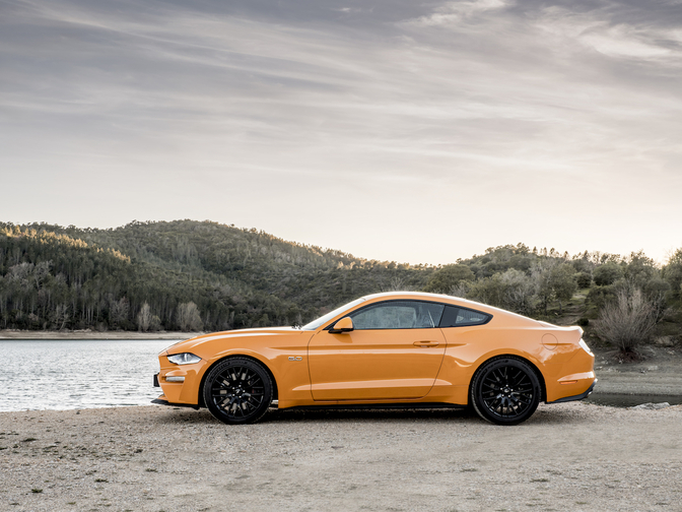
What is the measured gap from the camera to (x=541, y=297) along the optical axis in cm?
7406

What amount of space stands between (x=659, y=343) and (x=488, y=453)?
48.6 meters

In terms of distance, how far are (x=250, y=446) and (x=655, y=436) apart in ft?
14.7

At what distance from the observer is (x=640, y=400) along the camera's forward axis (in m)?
27.3

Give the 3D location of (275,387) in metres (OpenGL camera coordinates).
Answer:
(-0.80, -1.61, -7.70)

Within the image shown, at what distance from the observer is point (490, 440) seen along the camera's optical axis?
6.88 m

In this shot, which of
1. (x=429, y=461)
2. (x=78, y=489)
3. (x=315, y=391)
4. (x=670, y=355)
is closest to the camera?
(x=78, y=489)

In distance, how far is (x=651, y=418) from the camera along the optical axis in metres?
8.50

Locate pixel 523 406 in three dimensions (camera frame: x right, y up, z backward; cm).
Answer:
(226, -187, -781)

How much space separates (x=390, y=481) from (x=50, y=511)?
2.59m

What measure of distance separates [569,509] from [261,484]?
7.86 ft

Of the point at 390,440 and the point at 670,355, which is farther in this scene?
the point at 670,355

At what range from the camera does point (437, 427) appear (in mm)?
7684

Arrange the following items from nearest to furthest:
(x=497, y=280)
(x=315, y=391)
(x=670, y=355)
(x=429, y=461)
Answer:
1. (x=429, y=461)
2. (x=315, y=391)
3. (x=670, y=355)
4. (x=497, y=280)

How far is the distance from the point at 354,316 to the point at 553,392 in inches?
104

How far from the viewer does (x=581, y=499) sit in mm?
4637

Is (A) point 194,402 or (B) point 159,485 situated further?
(A) point 194,402

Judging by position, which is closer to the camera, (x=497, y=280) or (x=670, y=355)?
(x=670, y=355)

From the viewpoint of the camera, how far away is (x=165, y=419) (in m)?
8.57

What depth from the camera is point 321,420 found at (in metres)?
8.20

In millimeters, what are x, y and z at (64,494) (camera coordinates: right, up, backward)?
(-2127, -1831, -4844)

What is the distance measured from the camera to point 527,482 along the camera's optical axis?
16.9 ft

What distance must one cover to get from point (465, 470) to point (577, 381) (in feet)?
9.94
